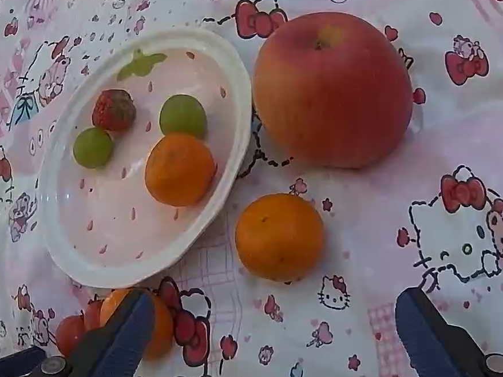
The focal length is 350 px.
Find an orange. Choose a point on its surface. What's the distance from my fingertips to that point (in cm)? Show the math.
Where the fingertips would meet: at (277, 295), depth ≈ 12.9 cm
Orange: at (277, 232), depth ≈ 15.9 cm
Forward = object depth − fingertip depth = 15.9 − 12.9 = 3.0 cm
Right of the fingertips ≈ 0.0 cm
Down from the fingertips ≈ -2.1 cm
Total distance = √(forward² + right² + down²) = √(3.0² + 0.0² + (-2.1)²) = 3.7 cm
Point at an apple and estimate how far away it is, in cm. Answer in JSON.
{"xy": [332, 82], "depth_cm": 14.2}
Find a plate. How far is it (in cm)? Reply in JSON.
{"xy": [112, 234], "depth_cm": 23.7}
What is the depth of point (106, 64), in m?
0.27
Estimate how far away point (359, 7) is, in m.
0.20
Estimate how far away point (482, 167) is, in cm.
14.7
